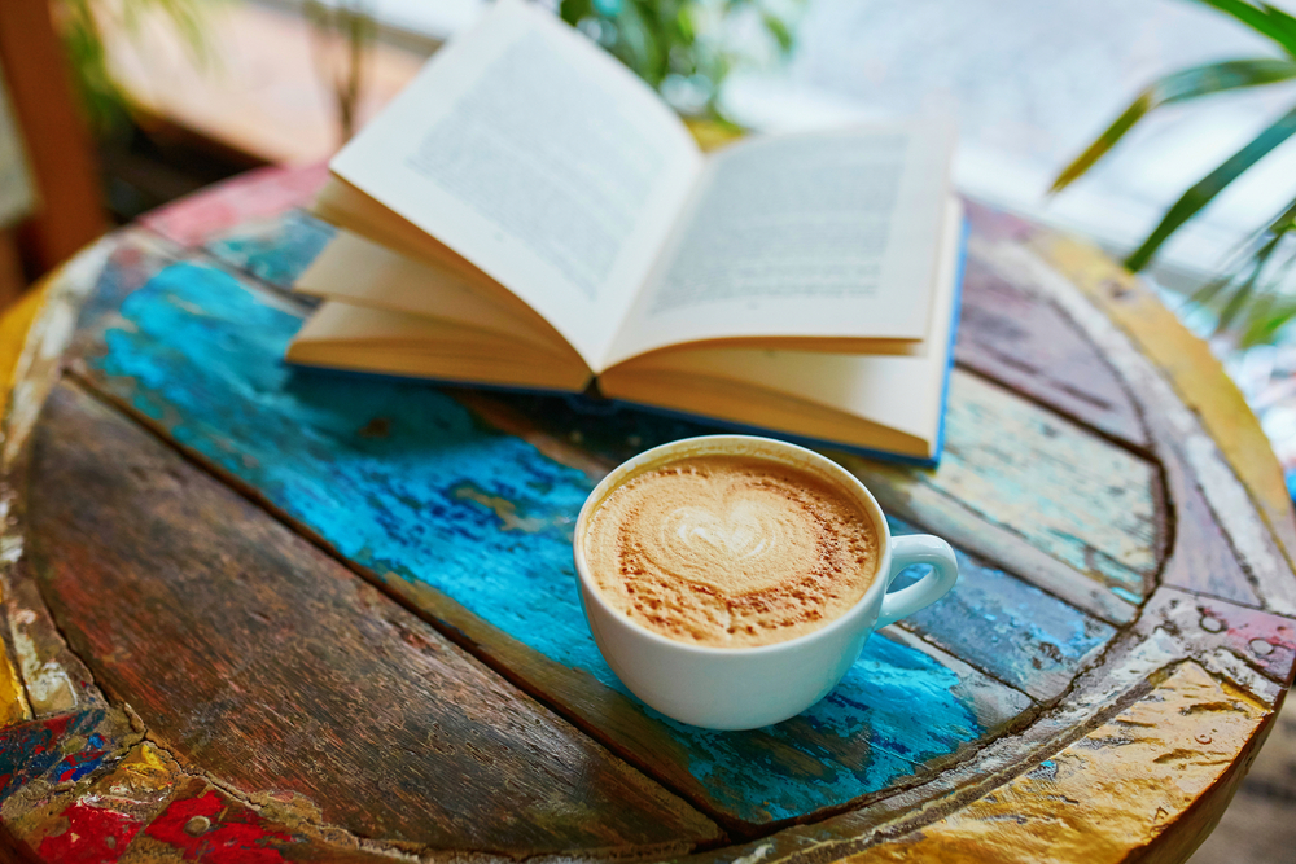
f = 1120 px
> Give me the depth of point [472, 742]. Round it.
about 34 centimeters
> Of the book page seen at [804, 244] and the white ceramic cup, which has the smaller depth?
the white ceramic cup
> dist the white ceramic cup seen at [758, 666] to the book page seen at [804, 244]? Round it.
about 23 centimeters
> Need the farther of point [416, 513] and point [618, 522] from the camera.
point [416, 513]
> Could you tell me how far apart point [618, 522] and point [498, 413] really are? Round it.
about 15 centimeters
